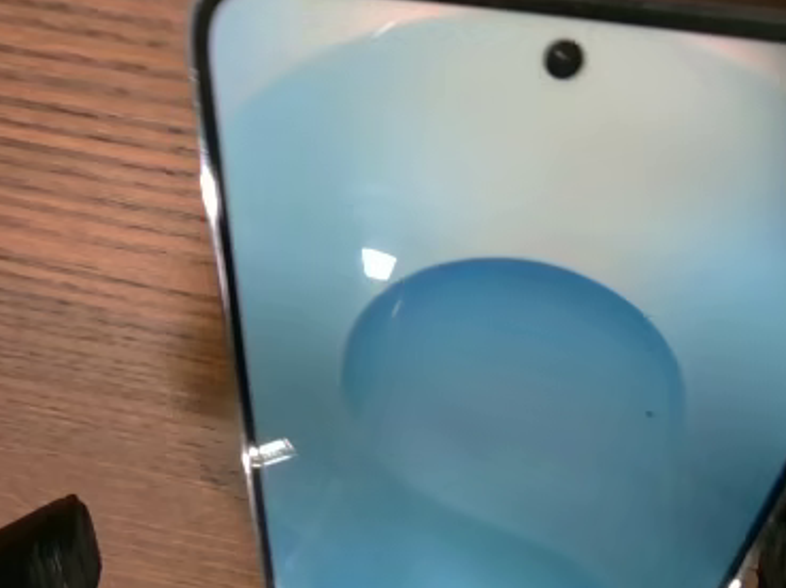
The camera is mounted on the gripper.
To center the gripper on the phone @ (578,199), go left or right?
right
